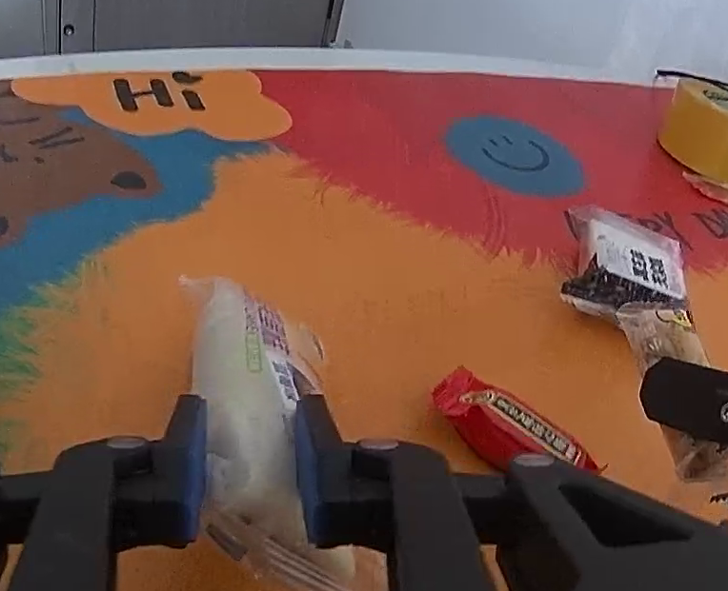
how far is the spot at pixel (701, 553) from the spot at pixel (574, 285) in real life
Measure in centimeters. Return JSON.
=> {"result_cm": 25.1}
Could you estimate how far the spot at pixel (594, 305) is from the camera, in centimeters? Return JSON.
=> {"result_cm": 31.3}
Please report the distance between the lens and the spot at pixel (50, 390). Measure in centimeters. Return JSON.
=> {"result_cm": 23.0}
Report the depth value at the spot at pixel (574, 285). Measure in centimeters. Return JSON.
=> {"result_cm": 31.4}
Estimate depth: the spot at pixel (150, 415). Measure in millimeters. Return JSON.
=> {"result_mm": 234}
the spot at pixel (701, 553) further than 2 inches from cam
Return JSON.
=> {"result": true}
